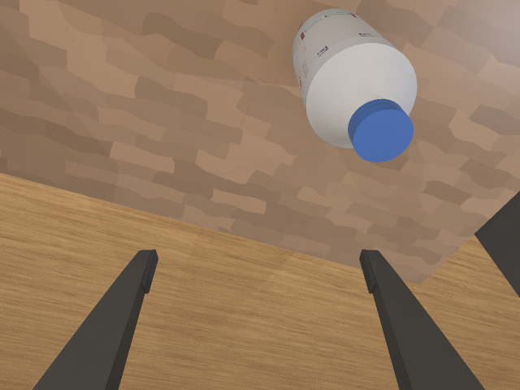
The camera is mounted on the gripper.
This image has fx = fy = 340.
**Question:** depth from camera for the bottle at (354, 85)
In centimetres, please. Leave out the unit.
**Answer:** 18.4

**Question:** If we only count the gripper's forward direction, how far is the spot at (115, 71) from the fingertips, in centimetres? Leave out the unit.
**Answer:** 20.9

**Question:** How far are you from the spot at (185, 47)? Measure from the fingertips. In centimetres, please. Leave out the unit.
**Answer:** 22.0

